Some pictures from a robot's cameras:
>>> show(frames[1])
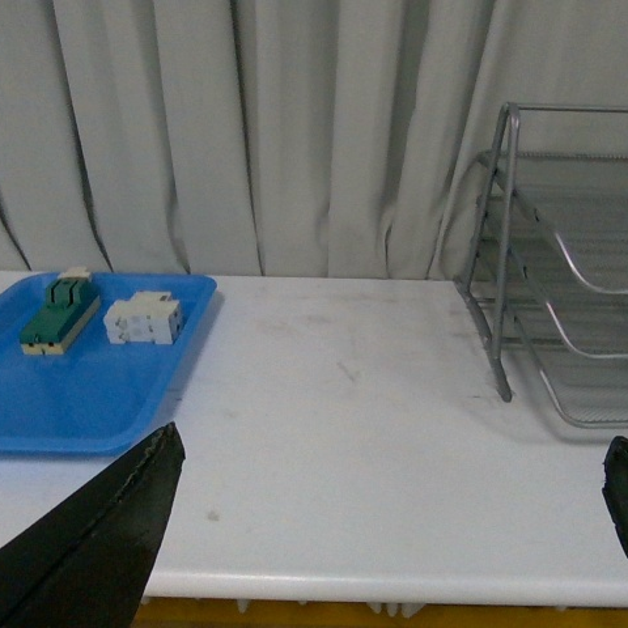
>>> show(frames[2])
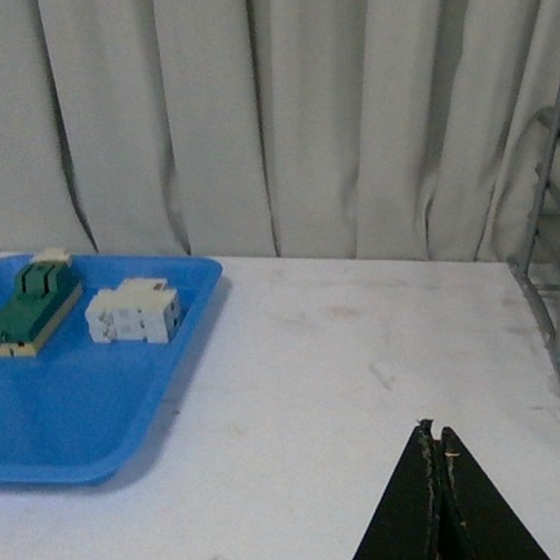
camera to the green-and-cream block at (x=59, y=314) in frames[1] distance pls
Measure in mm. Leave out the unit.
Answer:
600
